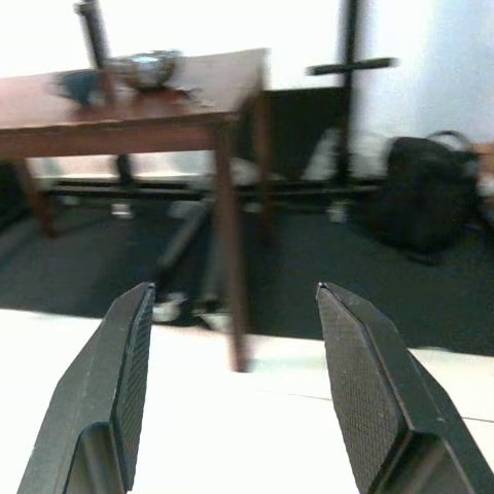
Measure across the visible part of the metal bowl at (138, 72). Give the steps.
Physical size ≈ 13.9 cm
Edges: (116, 76), (176, 66)
Apparent size = √((176 − 116)² + (76 − 66)²) = 61 px
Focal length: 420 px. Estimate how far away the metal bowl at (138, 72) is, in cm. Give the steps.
Distance = focal length × physical size / apparent size = 420 × 13.9 / 61 = 95.7 cm
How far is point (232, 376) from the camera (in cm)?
104.2
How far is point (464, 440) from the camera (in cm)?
6.4
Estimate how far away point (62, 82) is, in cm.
89.0
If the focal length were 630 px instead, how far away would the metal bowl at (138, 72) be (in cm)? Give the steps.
Distance = focal length × physical size / apparent size = 630 × 13.9 / 61 = 143.6 cm
